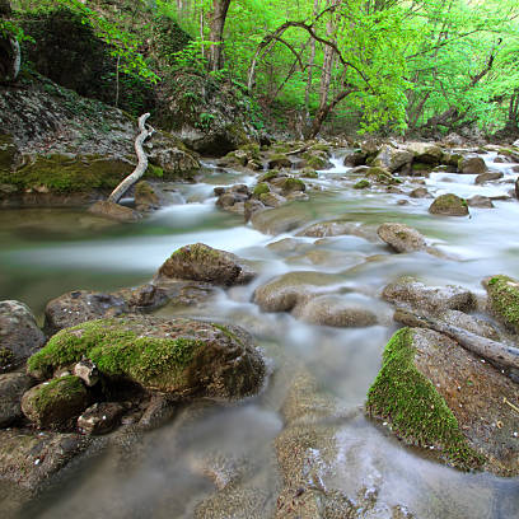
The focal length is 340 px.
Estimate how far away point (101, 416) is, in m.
1.889
